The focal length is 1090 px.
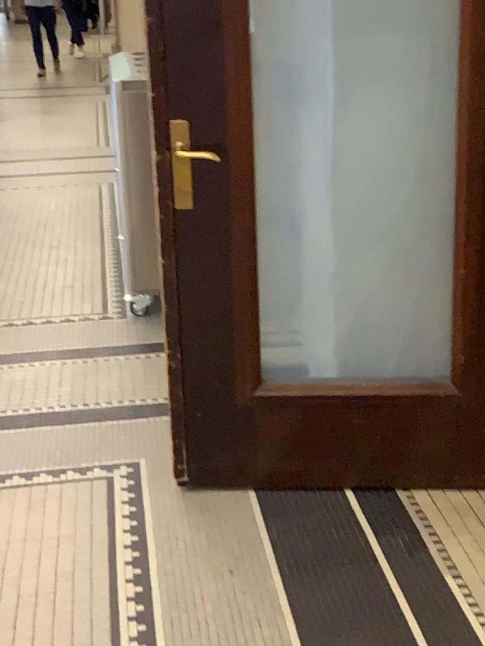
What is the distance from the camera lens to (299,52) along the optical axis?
3.45 meters

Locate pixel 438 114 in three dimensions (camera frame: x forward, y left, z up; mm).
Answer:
(2991, -543, 580)

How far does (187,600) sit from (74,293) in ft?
8.11

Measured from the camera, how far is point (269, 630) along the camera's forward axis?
2536mm

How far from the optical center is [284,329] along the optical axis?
12.4ft

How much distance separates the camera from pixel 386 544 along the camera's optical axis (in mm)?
2888

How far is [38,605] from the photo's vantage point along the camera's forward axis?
2664mm

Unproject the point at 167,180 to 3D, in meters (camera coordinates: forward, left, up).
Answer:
(2.86, 0.20, 0.38)

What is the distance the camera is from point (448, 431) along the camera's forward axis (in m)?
3.07

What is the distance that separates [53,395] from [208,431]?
98cm

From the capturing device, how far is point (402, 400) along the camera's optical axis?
10.1 ft

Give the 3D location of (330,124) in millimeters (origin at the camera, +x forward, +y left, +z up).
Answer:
(3047, -248, 561)

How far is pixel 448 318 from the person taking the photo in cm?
311

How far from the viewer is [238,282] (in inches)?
116
